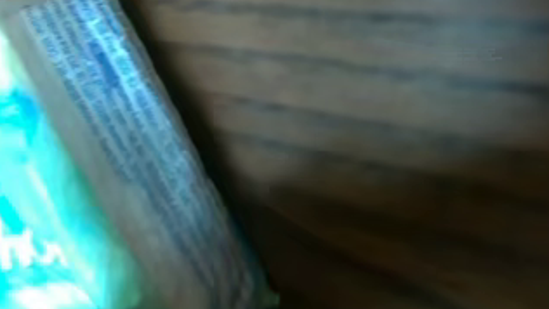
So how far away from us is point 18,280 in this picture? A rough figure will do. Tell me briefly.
The range from the camera to point 18,280 is 9 cm.
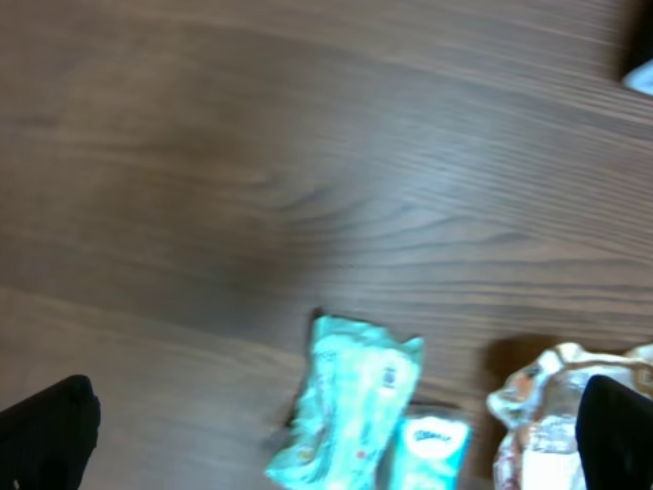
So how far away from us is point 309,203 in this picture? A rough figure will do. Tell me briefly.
The range from the camera to point 309,203 is 31 cm.
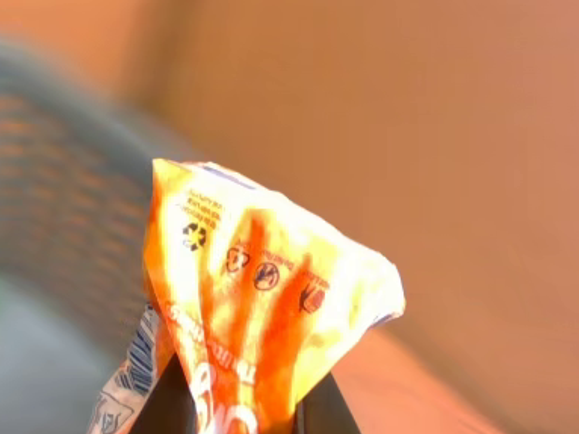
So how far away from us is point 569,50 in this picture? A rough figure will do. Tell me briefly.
The range from the camera to point 569,50 is 44 cm.
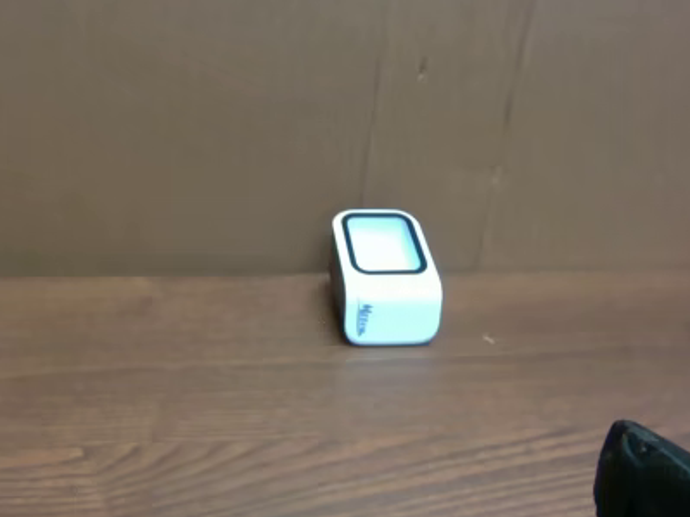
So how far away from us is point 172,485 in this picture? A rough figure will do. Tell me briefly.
The range from the camera to point 172,485 is 36 cm.
